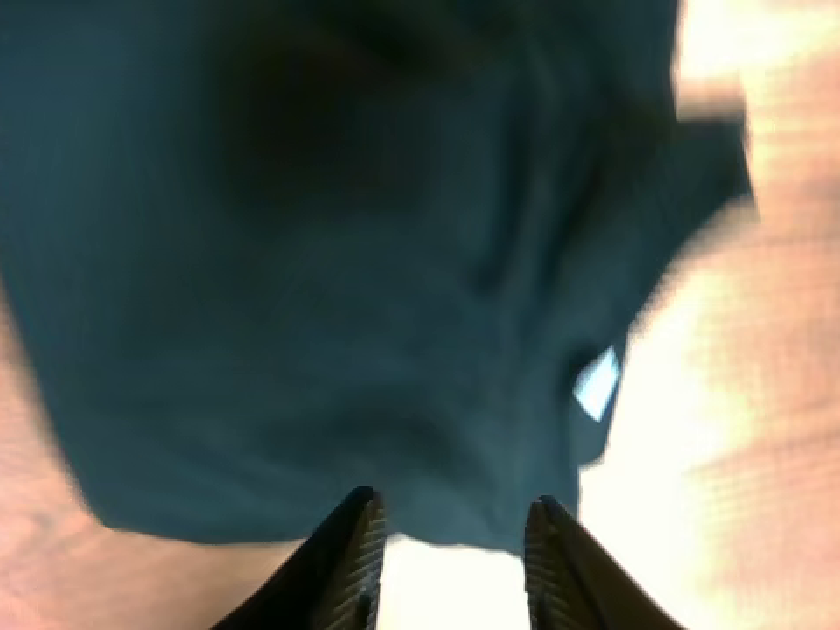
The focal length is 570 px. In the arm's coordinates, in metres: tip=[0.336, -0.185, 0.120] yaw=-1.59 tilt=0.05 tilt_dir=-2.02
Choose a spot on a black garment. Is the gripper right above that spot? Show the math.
Black garment: at (329, 247)
Going straight down, the gripper lands at: (440, 250)
Gap right in the image ≈ -0.040 m
Gap up in the image ≈ 0.000 m
Image right, in the arm's axes = (cos(yaw), sin(yaw)) = (cos(-1.59), sin(-1.59)) = (-0.019, -1.000)
Image up, in the arm's axes = (-sin(yaw), cos(yaw)) = (1.000, -0.019)
Move = gap right × image right + gap up × image up = -0.040 × (-0.019, -1.000) + 0.000 × (1.000, -0.019) = (0.001, 0.040) m
Goal = tip + move = (0.336, -0.185) + (0.001, 0.040) = (0.337, -0.145) m
Length of the move = √(0.001² + 0.040²) = 0.040 m
Lined up (within 0.02 m)? 0.040 ≥ 0.02, so no
